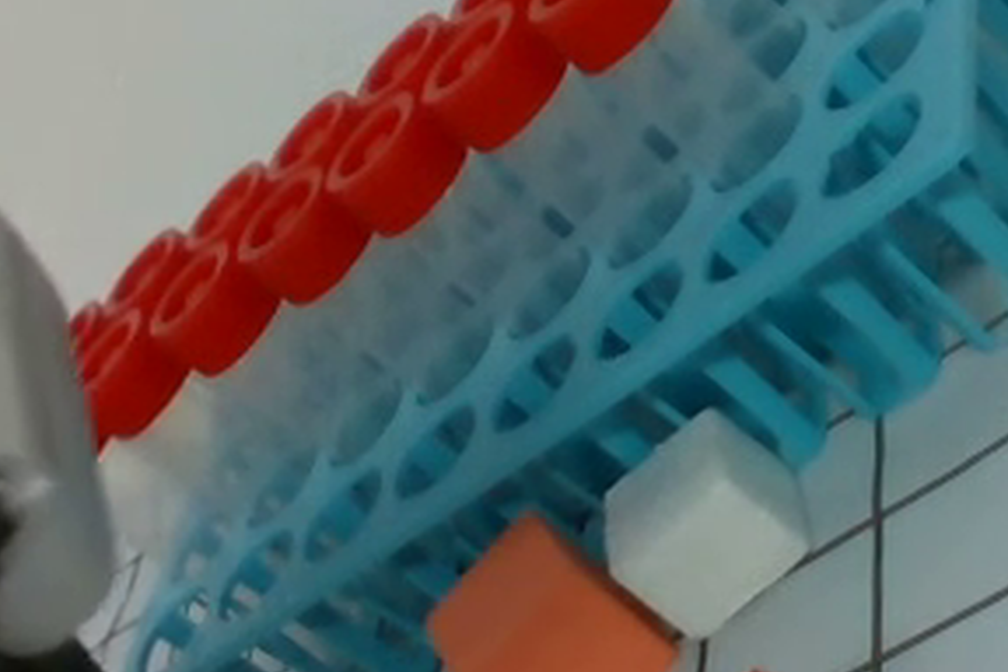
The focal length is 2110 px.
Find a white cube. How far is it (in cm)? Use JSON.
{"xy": [708, 523], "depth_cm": 43.9}
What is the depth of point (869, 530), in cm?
43.4
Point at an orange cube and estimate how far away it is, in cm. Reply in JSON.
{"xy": [544, 642], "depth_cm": 44.8}
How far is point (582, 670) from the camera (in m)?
0.451
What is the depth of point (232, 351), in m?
0.510
